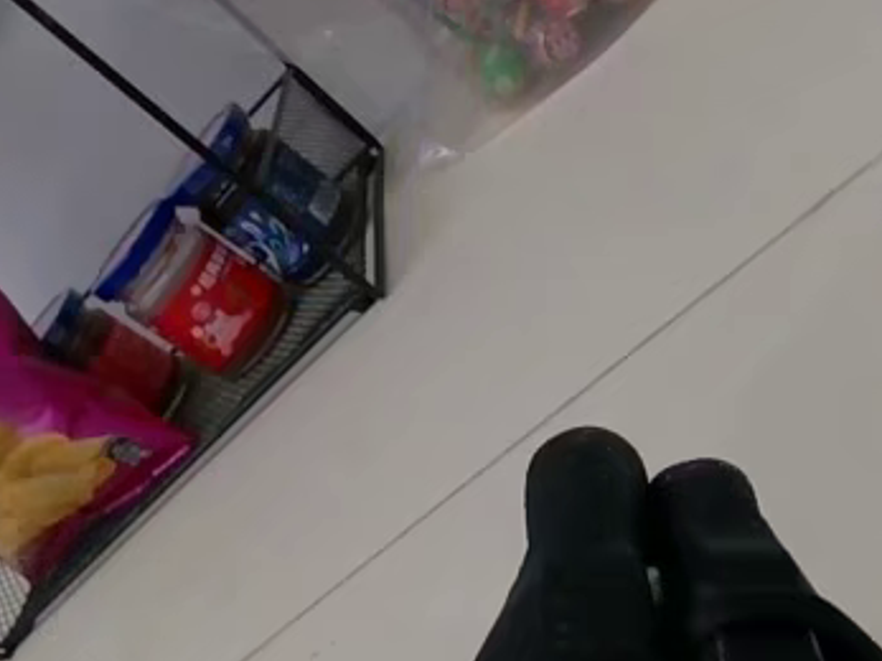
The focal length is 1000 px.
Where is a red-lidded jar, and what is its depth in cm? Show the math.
Position in the image: (181, 283)
Opposite edges: (131, 247), (265, 344)
Span in pixels = √((265 - 131)² + (344 - 247)²) = 165 px
Real span ≈ 7.7 cm
Depth = focal length · real span / span in pixels = 1000 · 7.7 / 165 = 46.7 cm
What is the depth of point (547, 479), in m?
0.09
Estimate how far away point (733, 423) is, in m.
0.22
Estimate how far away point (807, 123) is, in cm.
27.6
